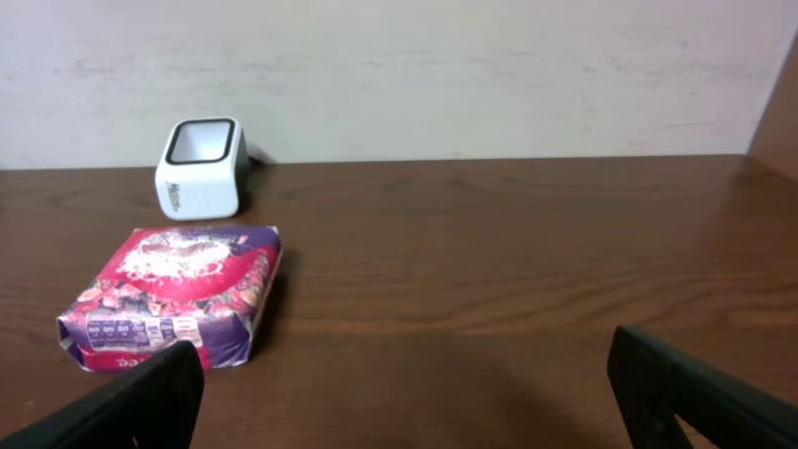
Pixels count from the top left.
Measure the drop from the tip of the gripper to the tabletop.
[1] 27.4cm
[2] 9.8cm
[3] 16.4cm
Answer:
3
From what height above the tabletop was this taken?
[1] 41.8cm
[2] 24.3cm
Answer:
2
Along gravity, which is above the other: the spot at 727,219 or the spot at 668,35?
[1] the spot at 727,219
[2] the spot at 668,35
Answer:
2
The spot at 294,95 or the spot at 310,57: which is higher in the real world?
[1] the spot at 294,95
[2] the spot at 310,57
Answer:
2
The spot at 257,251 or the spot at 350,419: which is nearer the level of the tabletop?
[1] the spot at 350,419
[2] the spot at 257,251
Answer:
1
